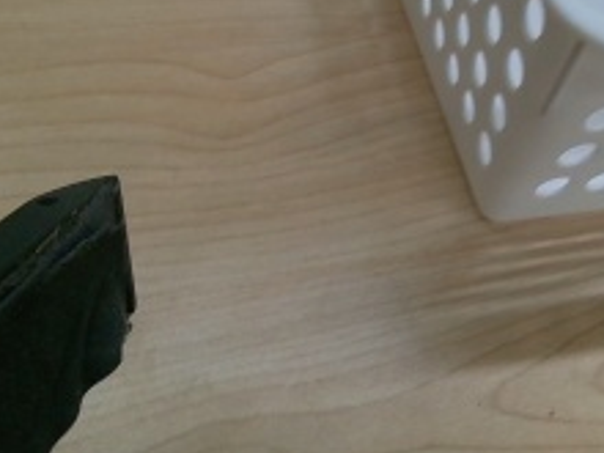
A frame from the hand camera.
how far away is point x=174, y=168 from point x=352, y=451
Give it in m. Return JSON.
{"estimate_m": 0.093}
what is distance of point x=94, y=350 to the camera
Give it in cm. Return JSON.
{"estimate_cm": 8.4}
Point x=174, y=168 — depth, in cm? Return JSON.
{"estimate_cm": 18.0}
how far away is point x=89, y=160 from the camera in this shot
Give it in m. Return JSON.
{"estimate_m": 0.181}
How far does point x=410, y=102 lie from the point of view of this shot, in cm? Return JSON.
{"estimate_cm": 19.4}
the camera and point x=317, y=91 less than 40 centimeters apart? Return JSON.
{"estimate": true}
